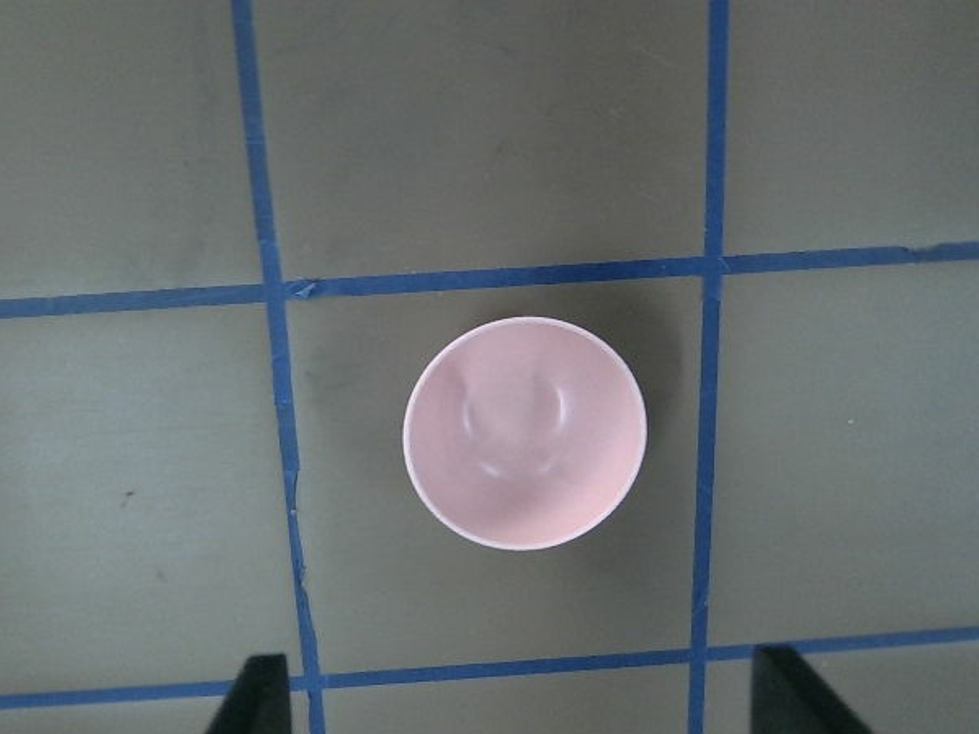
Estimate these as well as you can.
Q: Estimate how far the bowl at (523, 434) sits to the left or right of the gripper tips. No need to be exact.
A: 2 centimeters right
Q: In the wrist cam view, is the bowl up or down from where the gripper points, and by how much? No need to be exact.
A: 1 centimeter up
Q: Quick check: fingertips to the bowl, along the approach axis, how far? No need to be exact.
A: 26 centimeters
